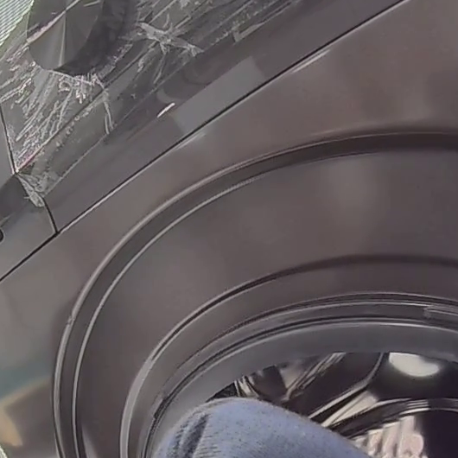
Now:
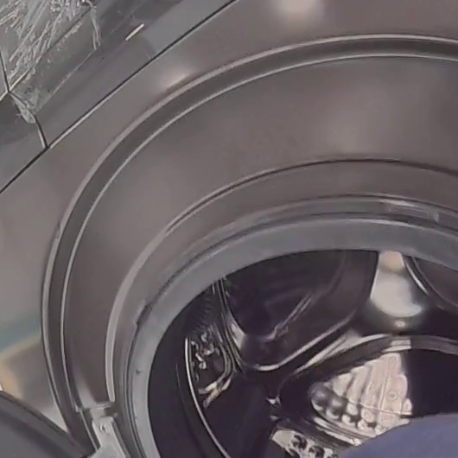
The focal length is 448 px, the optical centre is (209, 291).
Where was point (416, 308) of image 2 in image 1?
[434, 368]
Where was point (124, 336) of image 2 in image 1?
[139, 425]
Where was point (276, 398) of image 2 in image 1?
out of view
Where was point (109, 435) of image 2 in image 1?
out of view
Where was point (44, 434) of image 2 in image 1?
out of view
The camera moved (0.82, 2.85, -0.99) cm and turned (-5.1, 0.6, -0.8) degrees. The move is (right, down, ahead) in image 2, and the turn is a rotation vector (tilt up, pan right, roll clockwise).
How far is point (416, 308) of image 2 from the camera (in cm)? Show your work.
Same point in image 1: (434, 368)
Lens distortion: too large to triangulate
Estimated depth ≈ 46.8 cm
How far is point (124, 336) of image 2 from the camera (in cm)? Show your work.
Same point in image 1: (139, 425)
Lens distortion: small
With the camera's turn undone = (139, 425) rotated by (5.1, -0.6, 0.8) degrees = (134, 382)
Parallax in y = 382 - 336 = 46 px
Pixels from centre = 382 - 291 = 91 px
Depth = (focal length * move down - pixels from centre * move ahead) / parallax = (448 * 2.85 - 91 * (-0.99)) / 46 = (1276.8 - (-90.09)) / 46 = 1366.89 / 46 = 29.7 cm
